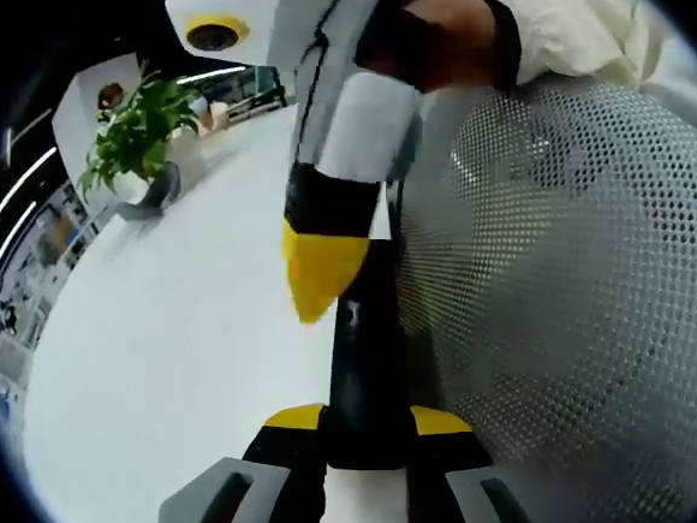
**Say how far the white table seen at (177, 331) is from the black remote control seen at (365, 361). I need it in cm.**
17.7 cm or so.

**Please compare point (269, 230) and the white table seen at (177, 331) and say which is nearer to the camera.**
The white table seen at (177, 331), by the look of it.

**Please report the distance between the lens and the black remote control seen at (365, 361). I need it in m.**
0.111 m, roughly.

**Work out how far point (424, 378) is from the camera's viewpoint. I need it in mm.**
Maybe 122 mm.

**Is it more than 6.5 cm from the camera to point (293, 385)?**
yes

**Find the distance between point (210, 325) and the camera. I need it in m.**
Roughly 0.179 m from the viewpoint.

